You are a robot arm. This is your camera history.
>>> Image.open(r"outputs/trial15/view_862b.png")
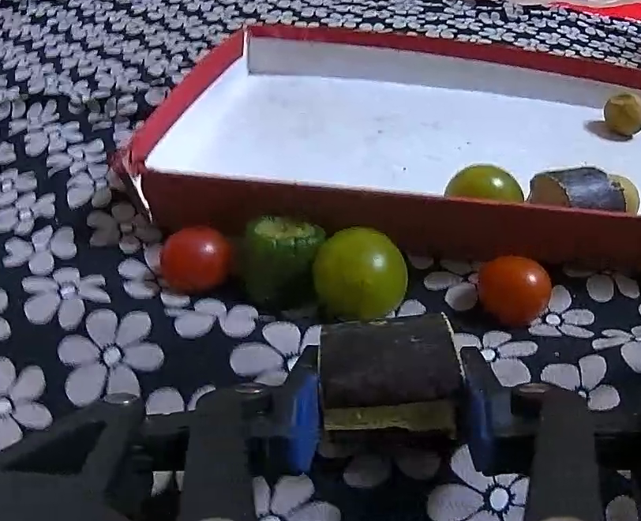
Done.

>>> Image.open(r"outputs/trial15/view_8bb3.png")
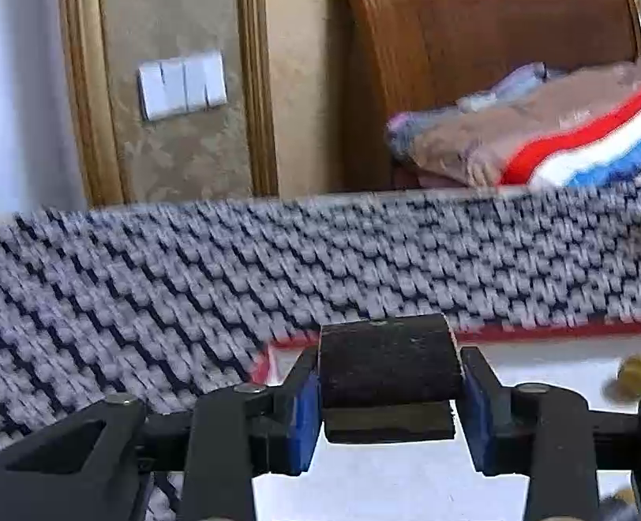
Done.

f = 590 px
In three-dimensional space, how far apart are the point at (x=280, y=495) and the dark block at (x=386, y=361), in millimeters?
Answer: 227 mm
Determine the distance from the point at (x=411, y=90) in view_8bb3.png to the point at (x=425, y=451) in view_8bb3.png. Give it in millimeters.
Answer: 1109 mm
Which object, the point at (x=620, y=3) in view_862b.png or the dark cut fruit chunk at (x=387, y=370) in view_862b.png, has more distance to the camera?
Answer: The point at (x=620, y=3) in view_862b.png
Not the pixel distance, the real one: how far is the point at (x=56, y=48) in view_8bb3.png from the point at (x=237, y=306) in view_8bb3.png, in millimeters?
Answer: 657 mm
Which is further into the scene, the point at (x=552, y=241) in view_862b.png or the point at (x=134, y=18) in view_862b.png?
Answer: The point at (x=134, y=18) in view_862b.png
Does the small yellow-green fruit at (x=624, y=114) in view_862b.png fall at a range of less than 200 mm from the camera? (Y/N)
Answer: N
